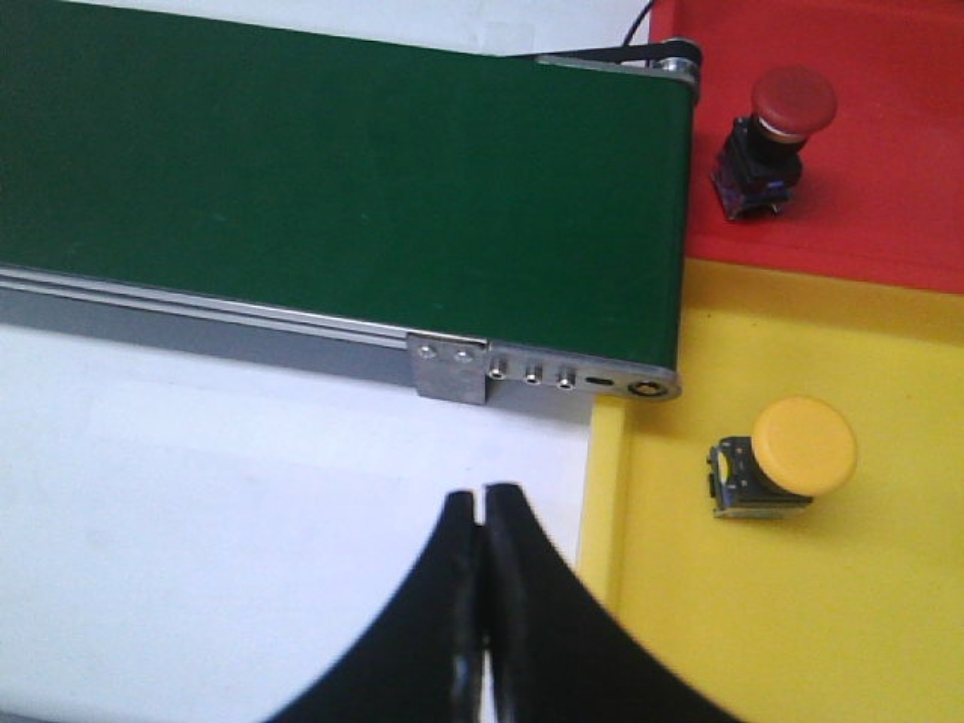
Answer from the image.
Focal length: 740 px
To grasp the yellow-capped button at pixel x=805, y=445, what opening width is needed? 37 mm
Between the red plastic tray at pixel x=875, y=214 and the yellow-capped button at pixel x=805, y=445, which is nearer the lens? The yellow-capped button
